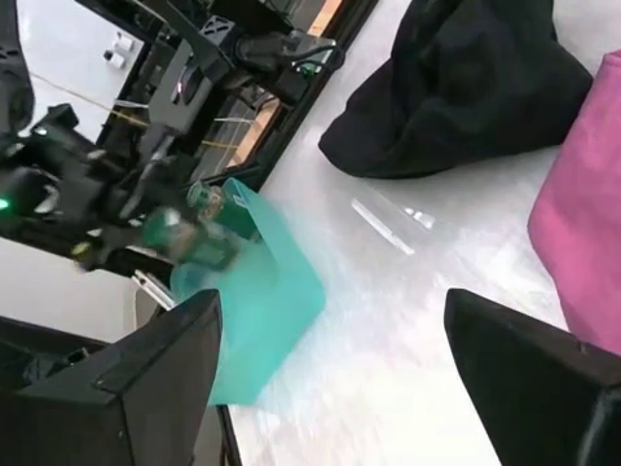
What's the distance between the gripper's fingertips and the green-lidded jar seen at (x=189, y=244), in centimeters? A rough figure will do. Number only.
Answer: 38
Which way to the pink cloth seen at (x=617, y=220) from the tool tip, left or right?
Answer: right
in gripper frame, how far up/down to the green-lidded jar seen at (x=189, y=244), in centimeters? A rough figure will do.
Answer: 12 down
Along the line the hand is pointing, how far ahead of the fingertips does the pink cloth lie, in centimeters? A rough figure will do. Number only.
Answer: 11
